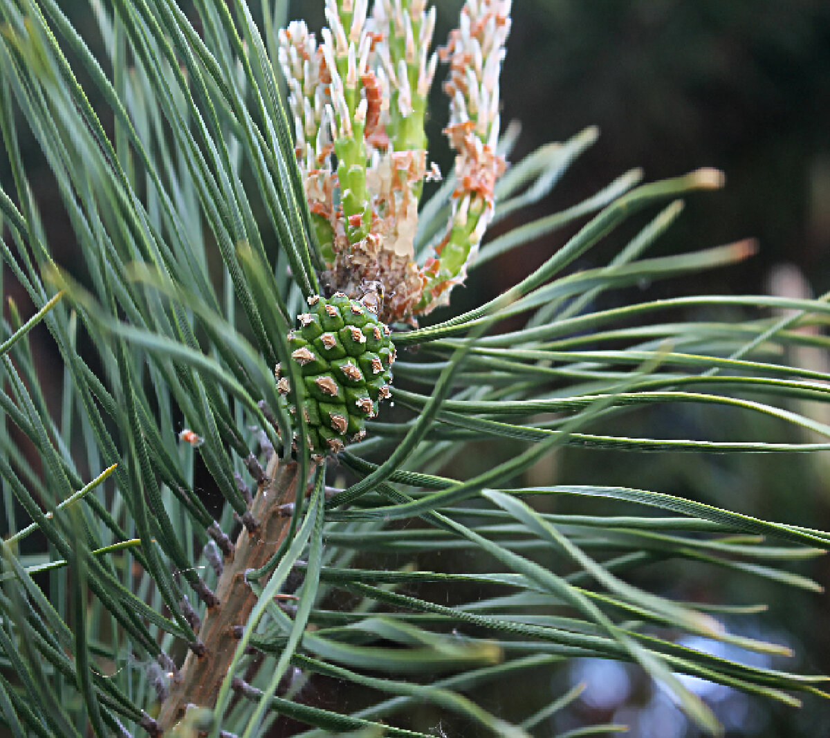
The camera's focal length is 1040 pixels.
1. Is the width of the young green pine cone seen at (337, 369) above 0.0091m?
Yes
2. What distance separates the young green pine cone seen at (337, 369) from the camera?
0.17m
